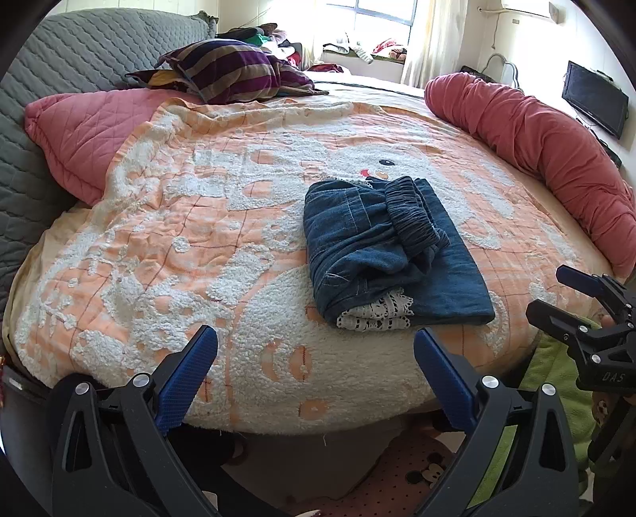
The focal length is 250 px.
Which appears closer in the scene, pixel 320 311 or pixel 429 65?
pixel 320 311

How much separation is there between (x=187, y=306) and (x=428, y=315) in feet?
0.71

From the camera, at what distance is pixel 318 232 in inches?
9.04

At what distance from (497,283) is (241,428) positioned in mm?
328

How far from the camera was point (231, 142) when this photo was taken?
46.6 centimetres

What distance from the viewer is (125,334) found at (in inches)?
6.70

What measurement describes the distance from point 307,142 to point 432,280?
402 millimetres

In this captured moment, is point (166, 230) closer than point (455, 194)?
Yes

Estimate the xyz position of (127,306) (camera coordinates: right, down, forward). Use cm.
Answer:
(-18.9, 4.5, 18.7)

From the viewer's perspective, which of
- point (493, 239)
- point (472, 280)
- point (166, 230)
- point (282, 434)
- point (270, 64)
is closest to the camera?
point (282, 434)

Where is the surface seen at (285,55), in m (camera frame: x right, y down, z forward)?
(-0.262, -1.760, 1.520)

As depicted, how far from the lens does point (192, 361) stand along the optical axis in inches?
3.32

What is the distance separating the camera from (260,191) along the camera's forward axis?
13.61 inches

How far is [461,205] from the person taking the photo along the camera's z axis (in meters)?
0.36

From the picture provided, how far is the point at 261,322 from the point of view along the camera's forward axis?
0.647 feet

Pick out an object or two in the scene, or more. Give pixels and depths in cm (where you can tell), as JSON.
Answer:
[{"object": "pink pillow", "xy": [91, 127]}, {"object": "striped pillow", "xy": [226, 71], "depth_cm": 52.4}, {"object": "long red bolster", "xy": [544, 147]}, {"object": "grey quilted headboard", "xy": [79, 51]}]

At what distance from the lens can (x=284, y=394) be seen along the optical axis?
0.584 ft

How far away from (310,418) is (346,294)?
0.381ft
